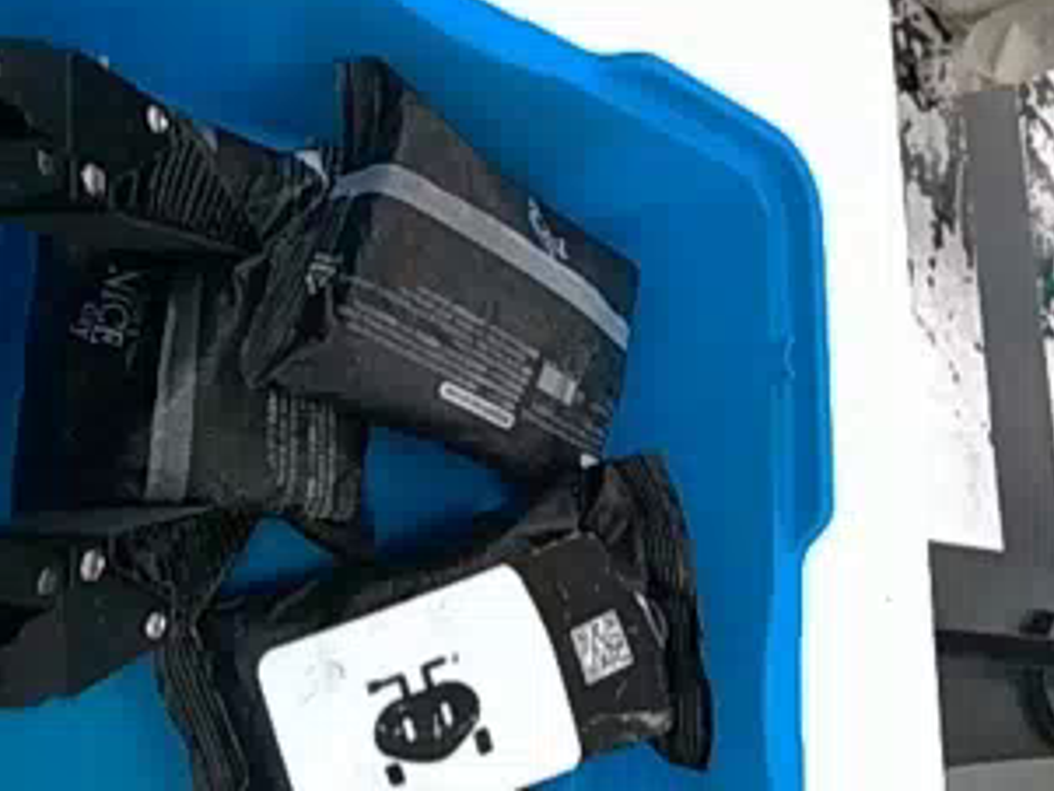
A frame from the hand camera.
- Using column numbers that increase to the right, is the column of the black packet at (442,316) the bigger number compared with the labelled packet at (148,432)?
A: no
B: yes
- B: yes
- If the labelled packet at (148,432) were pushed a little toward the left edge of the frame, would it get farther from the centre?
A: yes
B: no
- A: yes
